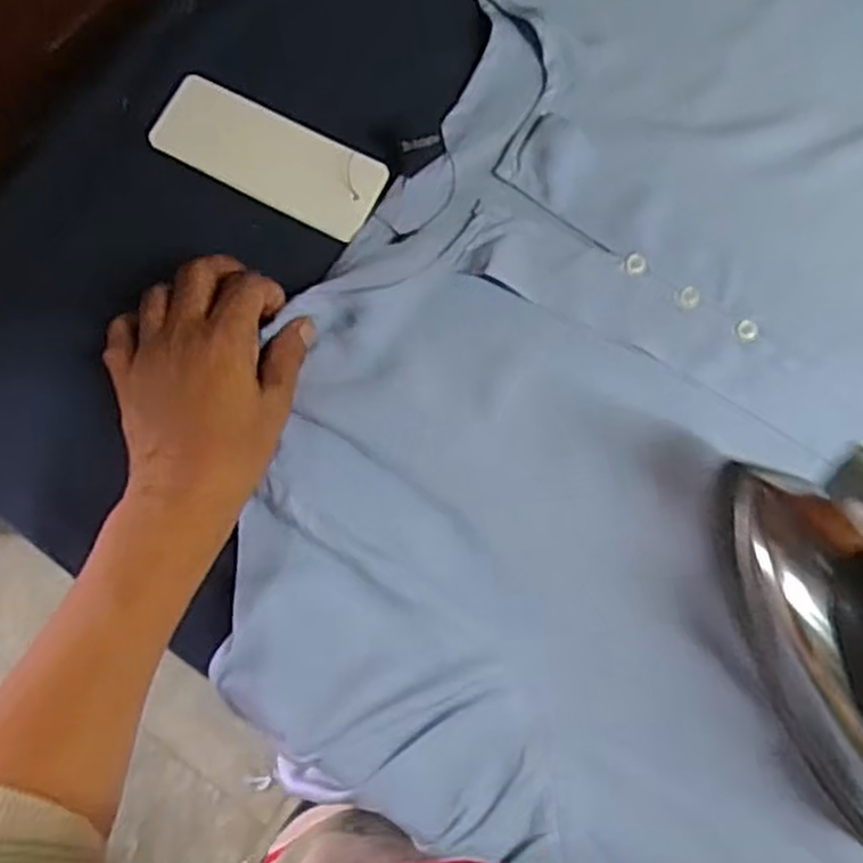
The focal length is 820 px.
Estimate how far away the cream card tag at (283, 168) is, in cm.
43.3
